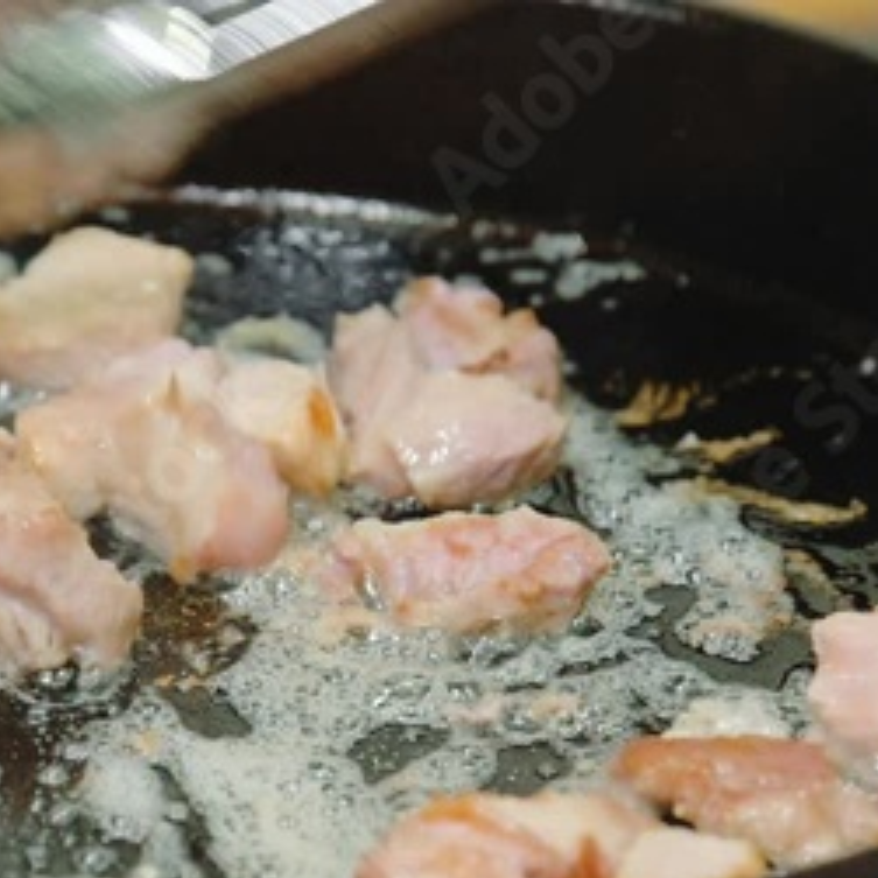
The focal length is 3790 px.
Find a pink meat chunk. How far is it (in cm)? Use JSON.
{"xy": [494, 862], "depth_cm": 50.3}
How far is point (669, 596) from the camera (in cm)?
58.5
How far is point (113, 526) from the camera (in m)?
0.601
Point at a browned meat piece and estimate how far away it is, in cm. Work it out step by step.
Pixel: (477, 568)
Edges: (337, 564), (606, 571)
Span in pixels = √((606 − 337)² + (571 − 564)²) = 269 px
Real span ≈ 4.1 cm
Depth = focal length × real span ÷ span in pixels = 3790 × 4.1 ÷ 269 = 57.8 cm
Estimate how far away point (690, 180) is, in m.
0.678
